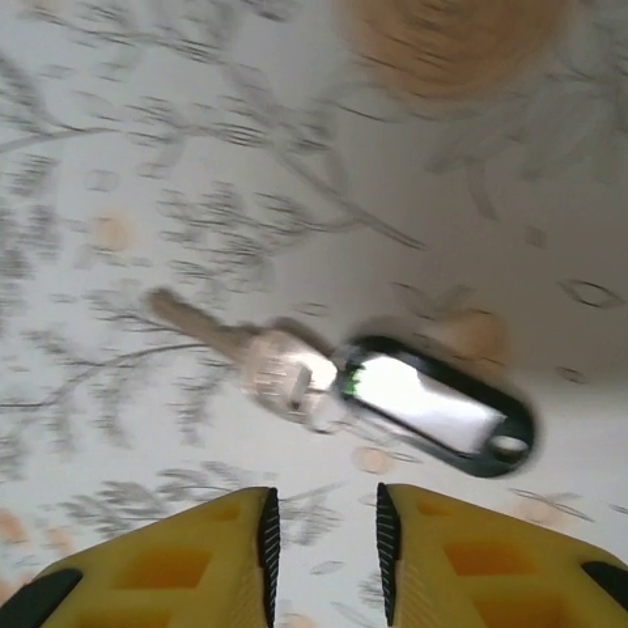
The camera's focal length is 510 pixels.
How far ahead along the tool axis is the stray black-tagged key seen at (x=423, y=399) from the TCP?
2.7 cm
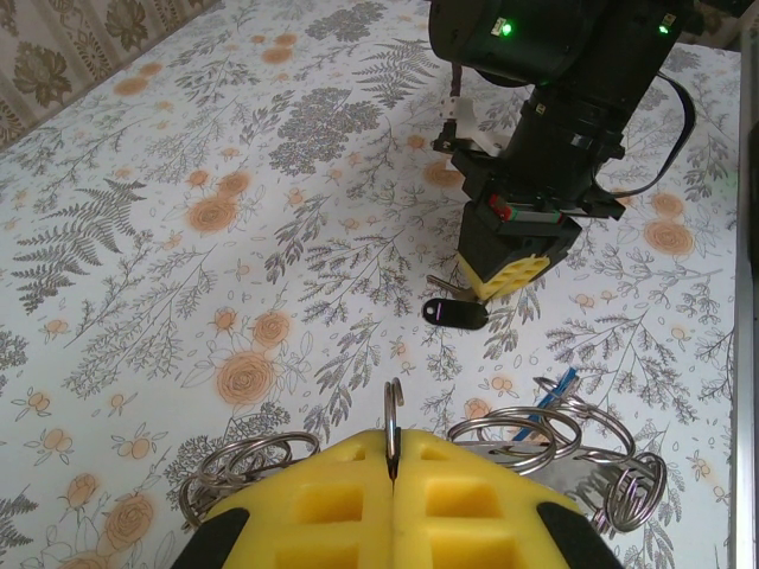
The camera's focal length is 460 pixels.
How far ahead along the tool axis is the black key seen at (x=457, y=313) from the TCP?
23.1 cm
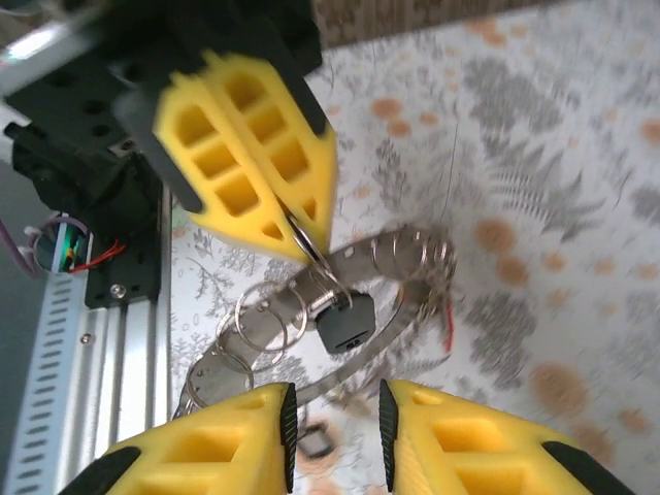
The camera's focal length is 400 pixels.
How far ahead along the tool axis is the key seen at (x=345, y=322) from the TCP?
4.2 cm
